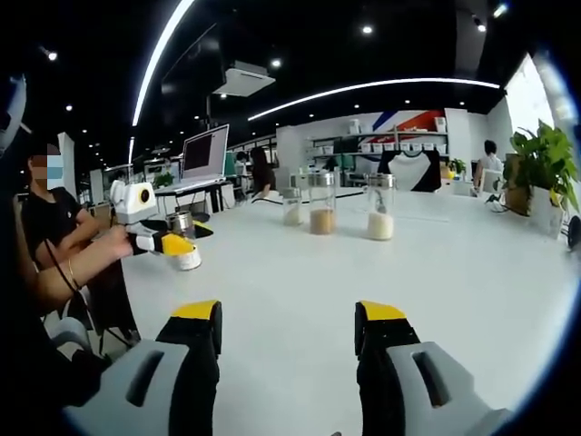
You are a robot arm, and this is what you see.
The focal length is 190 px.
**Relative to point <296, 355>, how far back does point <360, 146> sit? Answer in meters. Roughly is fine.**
4.67 m

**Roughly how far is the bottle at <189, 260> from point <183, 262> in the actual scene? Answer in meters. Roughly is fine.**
0.01 m

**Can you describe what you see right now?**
I see my two yellow-tipped jaws over a white table holding a few glass jars, with a person's arm at the left holding another gripper-like device, and an office with people, a laptop, shelves and a green plant around it.

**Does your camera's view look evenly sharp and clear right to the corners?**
No, the corners are dark and blurry

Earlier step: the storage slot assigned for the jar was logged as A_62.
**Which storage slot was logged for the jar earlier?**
A_62

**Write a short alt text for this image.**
A wide-angle view of a white table with glass jars in a busy office, with gripper jaws in the foreground.

